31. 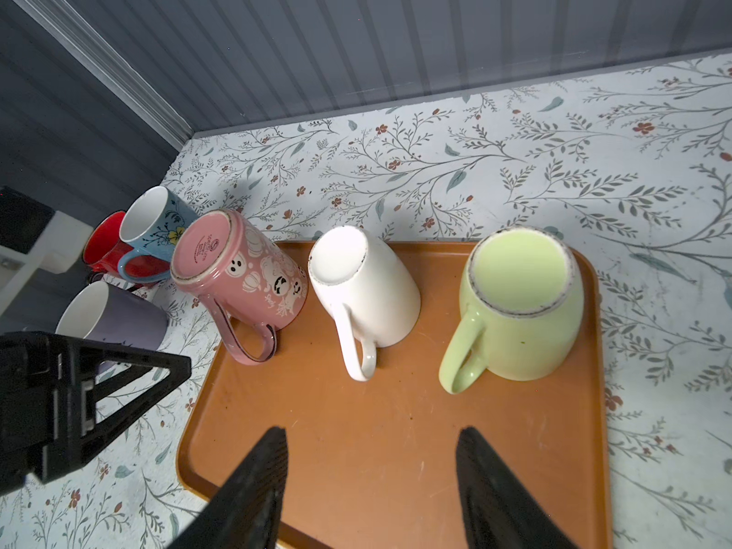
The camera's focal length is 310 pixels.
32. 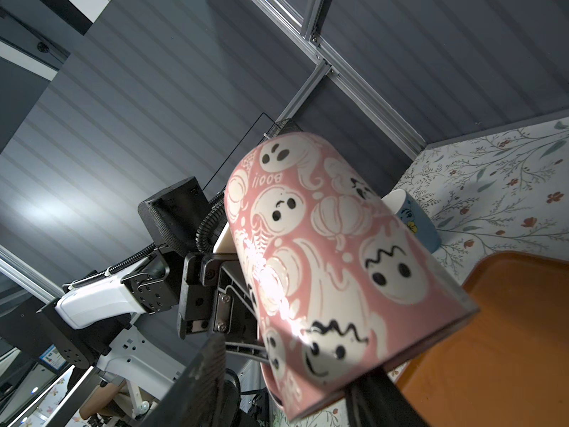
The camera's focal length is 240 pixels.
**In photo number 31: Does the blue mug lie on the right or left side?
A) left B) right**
A

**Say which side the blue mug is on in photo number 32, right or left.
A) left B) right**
B

